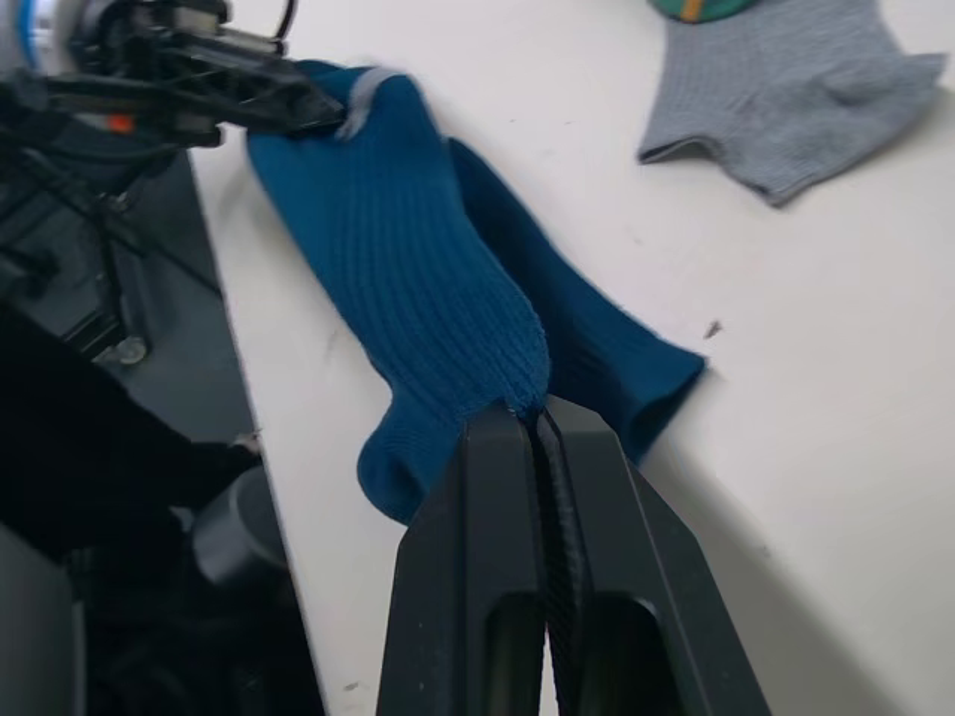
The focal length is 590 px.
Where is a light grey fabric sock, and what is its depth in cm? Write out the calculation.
Position in the image: (791, 88)
Edge pixels: (666, 68), (911, 122)
Apparent size = sqrt((911 - 666)**2 + (122 - 68)**2) = 251 px
Actual size ~ 9.3 cm
Depth = focal length * actual size / apparent size = 590 * 9.3 / 251 = 21.9 cm
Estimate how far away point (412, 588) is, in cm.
6.1
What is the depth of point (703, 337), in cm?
18.4
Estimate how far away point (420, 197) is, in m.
0.179
